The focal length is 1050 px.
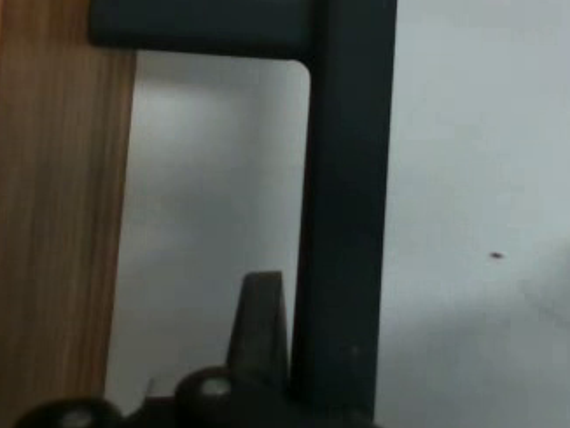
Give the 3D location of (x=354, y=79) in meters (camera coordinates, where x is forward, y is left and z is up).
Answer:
(0.165, -0.011, 0.021)

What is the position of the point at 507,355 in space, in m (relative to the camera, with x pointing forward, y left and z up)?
(0.243, -0.051, -0.033)

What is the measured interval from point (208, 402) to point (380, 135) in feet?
0.177

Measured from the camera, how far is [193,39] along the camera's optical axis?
171 mm

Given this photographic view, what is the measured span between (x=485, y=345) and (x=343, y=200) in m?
0.094

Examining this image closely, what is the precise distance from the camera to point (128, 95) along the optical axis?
0.241m

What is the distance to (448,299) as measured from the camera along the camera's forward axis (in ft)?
0.803

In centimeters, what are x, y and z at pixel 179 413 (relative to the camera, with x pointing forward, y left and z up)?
(13.5, 1.3, -2.5)

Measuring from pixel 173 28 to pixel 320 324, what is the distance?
0.176 feet

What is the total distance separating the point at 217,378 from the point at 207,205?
0.368 feet

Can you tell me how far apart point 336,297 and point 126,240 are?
0.096m

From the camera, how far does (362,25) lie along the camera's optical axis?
0.166 m

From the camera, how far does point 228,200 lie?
0.248 metres

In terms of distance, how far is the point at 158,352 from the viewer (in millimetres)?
244

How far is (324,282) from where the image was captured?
0.532 feet

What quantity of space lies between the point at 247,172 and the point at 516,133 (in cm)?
6.5

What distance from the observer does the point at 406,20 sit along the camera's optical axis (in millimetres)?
253

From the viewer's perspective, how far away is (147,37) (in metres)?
0.175
